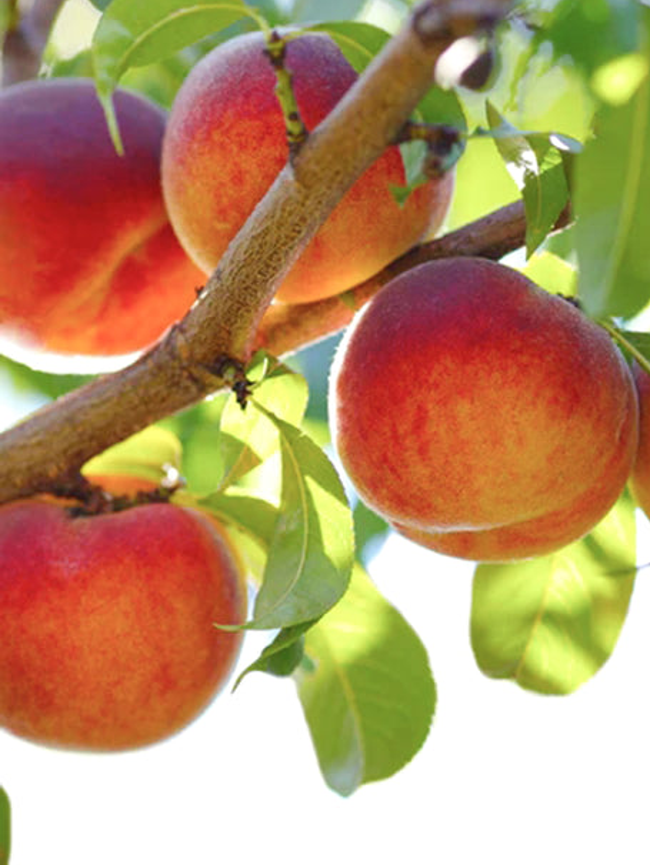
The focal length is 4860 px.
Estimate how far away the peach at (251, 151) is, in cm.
110.0
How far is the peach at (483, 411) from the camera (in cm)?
108.0
